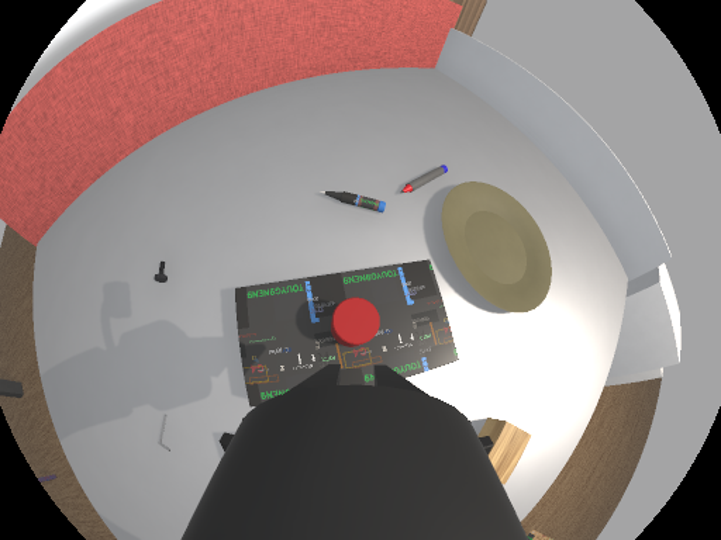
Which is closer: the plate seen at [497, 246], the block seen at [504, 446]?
block
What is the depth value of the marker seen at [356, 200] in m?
0.320
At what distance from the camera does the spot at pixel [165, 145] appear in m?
0.334
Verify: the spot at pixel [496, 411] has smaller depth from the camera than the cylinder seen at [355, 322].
no
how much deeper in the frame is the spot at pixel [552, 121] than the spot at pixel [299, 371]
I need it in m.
0.250
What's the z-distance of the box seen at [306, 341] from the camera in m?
0.222
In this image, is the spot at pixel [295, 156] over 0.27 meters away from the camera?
yes
